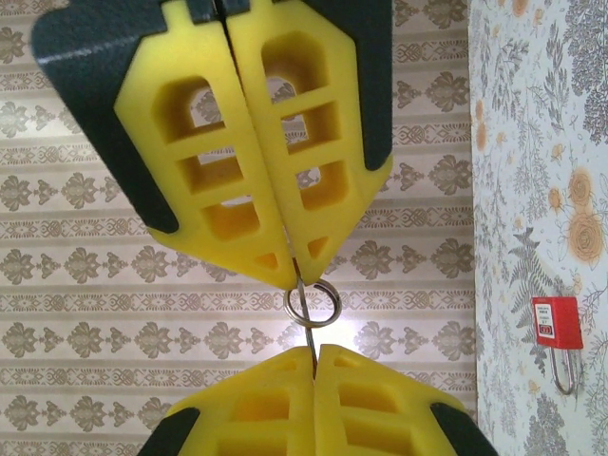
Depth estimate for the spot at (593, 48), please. 29.6 centimeters
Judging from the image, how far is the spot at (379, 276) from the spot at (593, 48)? 42.8 centimeters
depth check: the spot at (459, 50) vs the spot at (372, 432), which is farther the spot at (459, 50)
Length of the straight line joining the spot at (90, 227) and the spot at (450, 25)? 74.3 centimeters
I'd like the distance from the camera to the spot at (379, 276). 64.2 centimeters
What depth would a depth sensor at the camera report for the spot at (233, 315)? 67.1 centimeters
